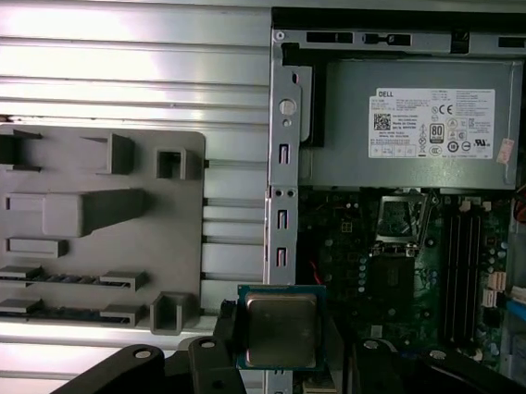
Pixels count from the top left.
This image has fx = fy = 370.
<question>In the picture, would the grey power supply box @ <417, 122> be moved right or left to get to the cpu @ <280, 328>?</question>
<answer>left</answer>
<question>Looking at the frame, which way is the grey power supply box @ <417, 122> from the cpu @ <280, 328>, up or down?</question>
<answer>up</answer>
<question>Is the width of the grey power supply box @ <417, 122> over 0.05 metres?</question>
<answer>Yes</answer>
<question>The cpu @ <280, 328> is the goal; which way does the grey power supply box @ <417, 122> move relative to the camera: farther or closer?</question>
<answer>closer</answer>
